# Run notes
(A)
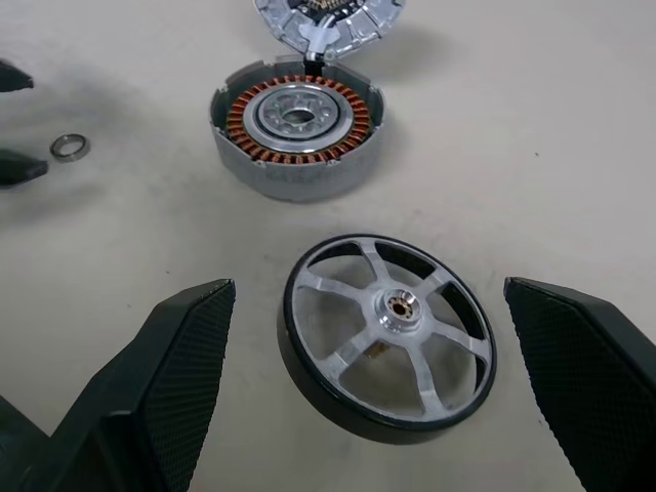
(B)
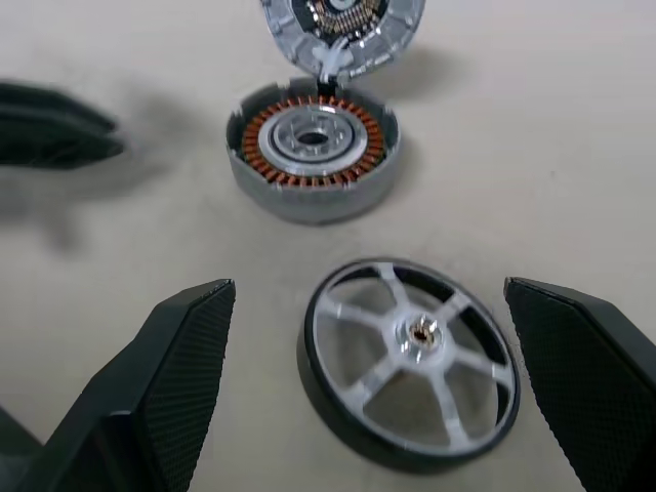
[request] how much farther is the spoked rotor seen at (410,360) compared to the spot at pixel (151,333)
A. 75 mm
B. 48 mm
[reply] A.
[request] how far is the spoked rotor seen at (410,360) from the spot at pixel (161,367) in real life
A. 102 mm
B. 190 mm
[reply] A.
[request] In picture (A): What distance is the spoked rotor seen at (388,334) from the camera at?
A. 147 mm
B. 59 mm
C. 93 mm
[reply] A.
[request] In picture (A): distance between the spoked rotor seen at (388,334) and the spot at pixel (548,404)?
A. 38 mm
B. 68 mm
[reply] B.
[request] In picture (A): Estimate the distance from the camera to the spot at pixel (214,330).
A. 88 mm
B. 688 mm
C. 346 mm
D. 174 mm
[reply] A.
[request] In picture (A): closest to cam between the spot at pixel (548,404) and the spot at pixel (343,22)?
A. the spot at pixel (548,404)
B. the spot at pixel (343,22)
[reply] A.
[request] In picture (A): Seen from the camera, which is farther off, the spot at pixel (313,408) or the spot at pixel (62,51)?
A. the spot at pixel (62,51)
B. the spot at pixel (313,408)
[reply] A.
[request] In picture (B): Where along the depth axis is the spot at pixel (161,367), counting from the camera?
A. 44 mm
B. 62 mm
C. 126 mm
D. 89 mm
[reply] B.
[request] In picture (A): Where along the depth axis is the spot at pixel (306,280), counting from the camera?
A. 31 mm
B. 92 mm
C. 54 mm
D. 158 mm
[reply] D.
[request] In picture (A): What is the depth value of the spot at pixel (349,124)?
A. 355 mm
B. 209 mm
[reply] B.
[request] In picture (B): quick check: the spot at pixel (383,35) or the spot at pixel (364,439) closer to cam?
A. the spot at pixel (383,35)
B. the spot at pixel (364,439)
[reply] B.
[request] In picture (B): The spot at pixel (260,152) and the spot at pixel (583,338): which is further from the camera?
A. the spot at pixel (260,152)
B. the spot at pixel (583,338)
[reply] A.
